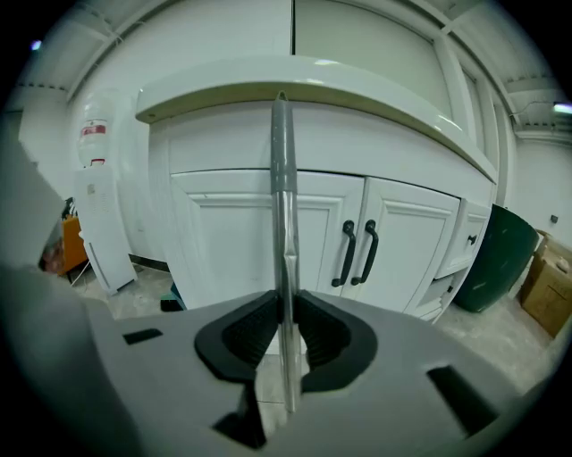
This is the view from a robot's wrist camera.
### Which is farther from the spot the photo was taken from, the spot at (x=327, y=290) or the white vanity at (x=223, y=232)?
spot at (x=327, y=290)

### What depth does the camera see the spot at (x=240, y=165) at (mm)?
165

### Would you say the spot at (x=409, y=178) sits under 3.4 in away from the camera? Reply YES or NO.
NO

